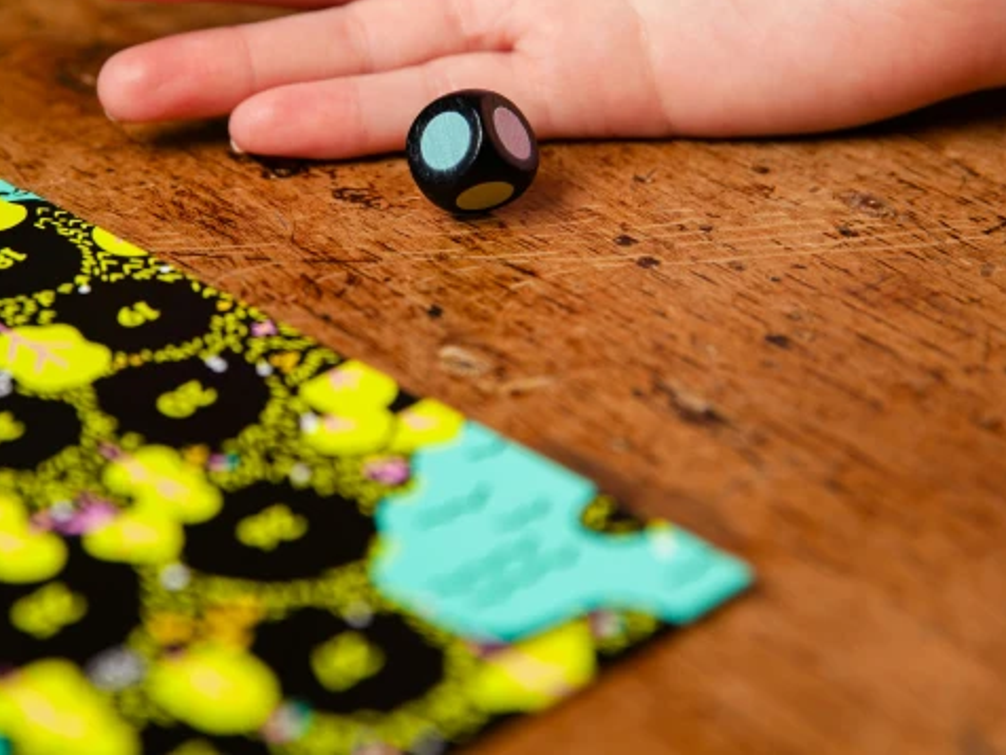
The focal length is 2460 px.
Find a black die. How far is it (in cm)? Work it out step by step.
Location: (472, 151)
Edge pixels: (406, 142), (535, 161)
Size in the image = √((535 − 406)² + (161 − 142)²) = 130 px
Actual size ≈ 2.2 cm
Distance from the camera = focal length × actual size / size in the image = 2460 × 2.2 / 130 = 41.6 cm
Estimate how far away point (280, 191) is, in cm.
42.9
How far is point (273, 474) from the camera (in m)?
0.35
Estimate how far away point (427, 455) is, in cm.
35.9
